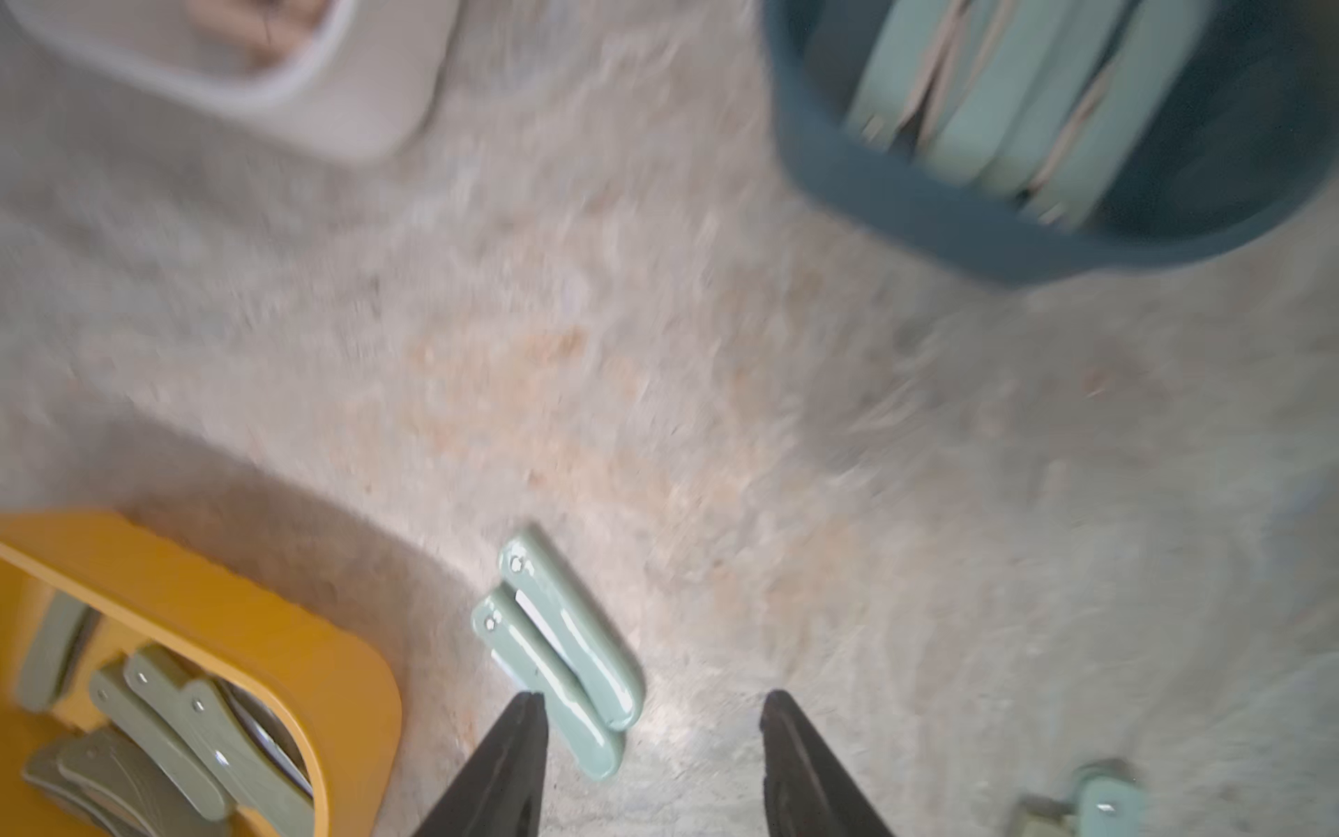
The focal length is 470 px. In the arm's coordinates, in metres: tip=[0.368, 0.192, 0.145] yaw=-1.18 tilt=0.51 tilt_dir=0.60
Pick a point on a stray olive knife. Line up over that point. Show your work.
Stray olive knife: at (118, 702)
Where the gripper would land: (687, 563)
Gap right in the picture ≈ -0.300 m
Gap up in the picture ≈ -0.073 m
Picture right, in the arm's axes = (cos(yaw), sin(yaw)) = (cos(-1.18), sin(-1.18)) = (0.381, -0.925)
Picture up, in the arm's axes = (-sin(yaw), cos(yaw)) = (0.925, 0.381)
Move = gap right × picture right + gap up × picture up = -0.300 × (0.381, -0.925) + (-0.073) × (0.925, 0.381) = (-0.182, 0.250) m
Goal = tip + move = (0.368, 0.192) + (-0.182, 0.250) = (0.186, 0.442) m
Length of the move = √((-0.182)² + 0.250²) = 0.309 m
Already lined up (within 0.02 m)? 0.309 ≥ 0.02, so no
